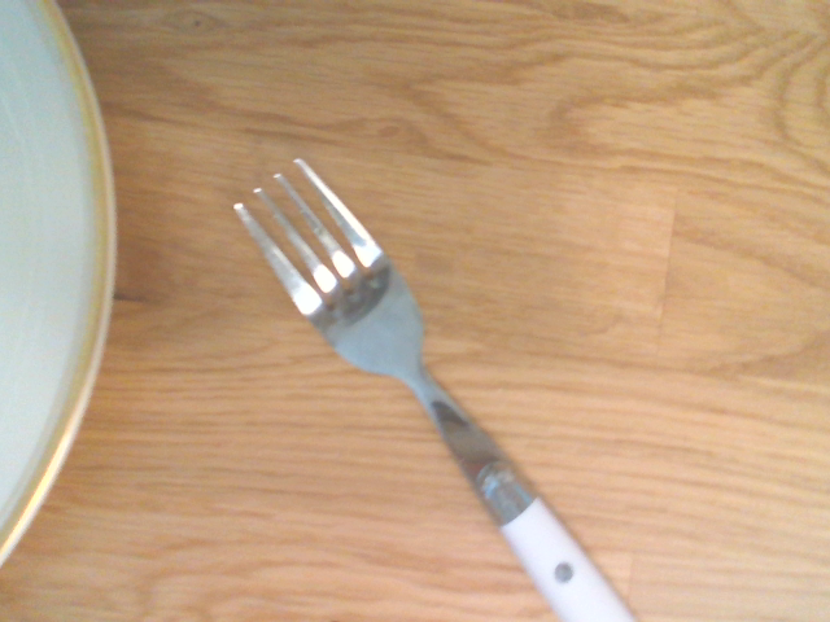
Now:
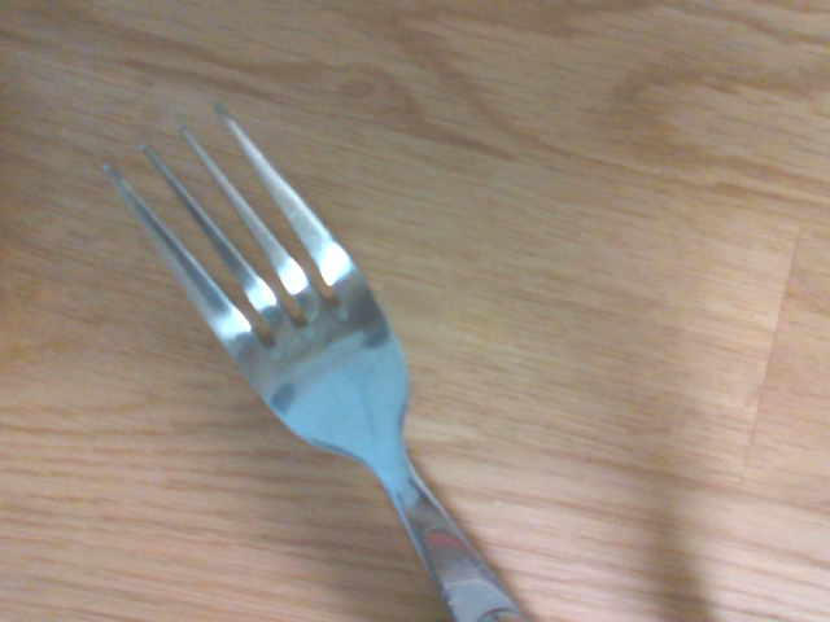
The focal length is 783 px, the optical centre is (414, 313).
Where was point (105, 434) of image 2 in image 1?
[247, 367]
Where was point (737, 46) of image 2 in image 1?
[625, 78]
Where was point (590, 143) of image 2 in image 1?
[537, 150]
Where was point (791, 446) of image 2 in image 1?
[687, 333]
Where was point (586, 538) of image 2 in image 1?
[561, 405]
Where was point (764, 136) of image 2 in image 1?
[649, 134]
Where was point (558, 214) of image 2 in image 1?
[521, 198]
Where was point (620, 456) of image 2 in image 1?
[577, 350]
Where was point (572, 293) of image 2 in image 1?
[536, 248]
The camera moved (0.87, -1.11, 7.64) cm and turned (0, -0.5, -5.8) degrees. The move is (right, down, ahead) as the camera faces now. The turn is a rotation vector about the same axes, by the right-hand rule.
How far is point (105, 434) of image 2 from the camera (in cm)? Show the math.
Match in image 1: (247, 367)
Lens distortion: small
Without the rotation = (247, 367) rotated by (0, 0.5, 5.8) degrees = (250, 350)
Shift in x = 250 - 105 = 145 px
Pixels from centre = 250 - 414 = -164 px
Depth = (focal length * move right - pixels from centre * move ahead) / shift = (783 * 0.87 - (-164) * 7.64) / 145 = (681.21 - (-1252.96)) / 145 = 1934.17 / 145 = 13.3 cm
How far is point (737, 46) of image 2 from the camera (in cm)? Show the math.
Match in image 1: (625, 78)
Lens distortion: small
Without the rotation = (625, 78) rotated by (0, 0.5, 5.8) degrees = (655, 100)
Shift in x = 655 - 737 = -82 px
Pixels from centre = 655 - 414 = 241 px
Depth = (focal length * move right - pixels from centre * move ahead) / shift = (783 * 0.87 - 241 * 7.64) / (-82) = (681.21 - 1841.24) / (-82) = -1160.03 / (-82) = 14.1 cm
